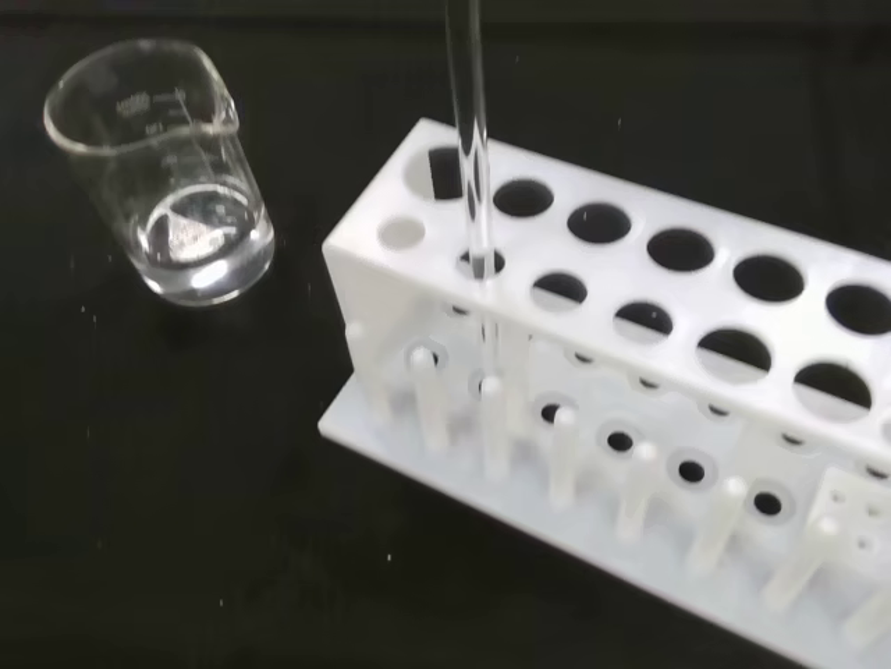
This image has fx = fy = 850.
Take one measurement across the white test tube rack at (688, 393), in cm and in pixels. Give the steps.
Physical size ≈ 13.1 cm
Opposite edges: (576, 555), (685, 201)
Apparent size = √((685 − 576)² + (555 − 201)²) = 370 px
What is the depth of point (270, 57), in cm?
49.2
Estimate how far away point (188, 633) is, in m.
0.308
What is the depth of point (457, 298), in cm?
27.6
